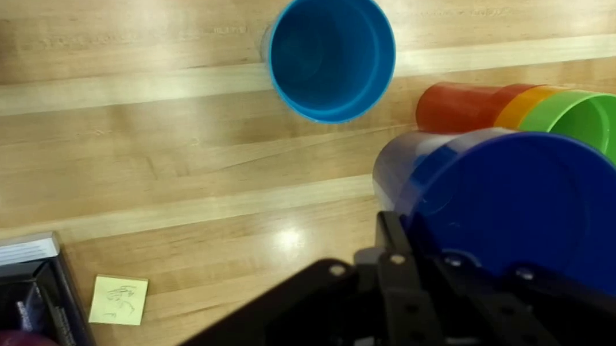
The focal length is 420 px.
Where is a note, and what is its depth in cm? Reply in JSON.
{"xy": [119, 299], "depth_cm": 44.9}
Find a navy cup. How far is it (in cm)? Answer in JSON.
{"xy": [525, 203], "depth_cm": 20.6}
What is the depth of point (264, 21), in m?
0.402
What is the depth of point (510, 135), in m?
0.155
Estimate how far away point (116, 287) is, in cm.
44.7
